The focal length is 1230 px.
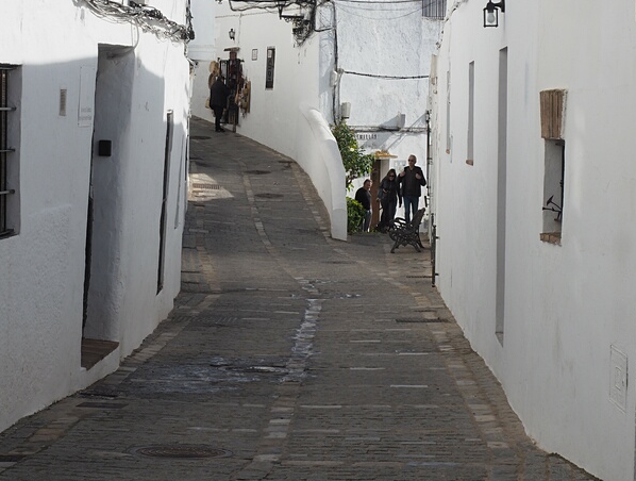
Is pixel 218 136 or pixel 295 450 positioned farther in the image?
pixel 218 136

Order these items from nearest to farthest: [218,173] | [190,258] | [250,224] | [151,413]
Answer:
[151,413]
[190,258]
[250,224]
[218,173]

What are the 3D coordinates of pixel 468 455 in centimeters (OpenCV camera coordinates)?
(101, 145, 831)

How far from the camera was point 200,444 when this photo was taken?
8.69 m

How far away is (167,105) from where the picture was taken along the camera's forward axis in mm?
14320

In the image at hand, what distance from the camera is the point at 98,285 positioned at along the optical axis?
11985 millimetres

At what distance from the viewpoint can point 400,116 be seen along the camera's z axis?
108 ft

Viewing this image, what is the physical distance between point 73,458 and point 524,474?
9.51 ft

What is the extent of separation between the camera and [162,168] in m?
14.2

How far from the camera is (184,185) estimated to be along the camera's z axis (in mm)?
18356

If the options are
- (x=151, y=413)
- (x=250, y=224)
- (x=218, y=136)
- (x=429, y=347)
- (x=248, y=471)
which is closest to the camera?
(x=248, y=471)

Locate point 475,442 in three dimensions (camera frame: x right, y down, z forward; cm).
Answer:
(113, 144, 883)

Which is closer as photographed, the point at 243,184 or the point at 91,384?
the point at 91,384

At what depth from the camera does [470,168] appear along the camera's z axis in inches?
545

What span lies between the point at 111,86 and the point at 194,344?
3.22 m

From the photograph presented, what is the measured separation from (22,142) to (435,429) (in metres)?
3.73

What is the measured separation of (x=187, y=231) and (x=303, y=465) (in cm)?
1650

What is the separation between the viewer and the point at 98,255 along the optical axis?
1202cm

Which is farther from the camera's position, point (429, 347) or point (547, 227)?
point (429, 347)

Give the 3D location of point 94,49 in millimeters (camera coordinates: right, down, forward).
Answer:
(-1940, -1655, 10594)

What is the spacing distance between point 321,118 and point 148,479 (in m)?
23.0

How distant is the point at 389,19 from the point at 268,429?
24.7 meters

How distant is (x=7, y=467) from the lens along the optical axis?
7.54m
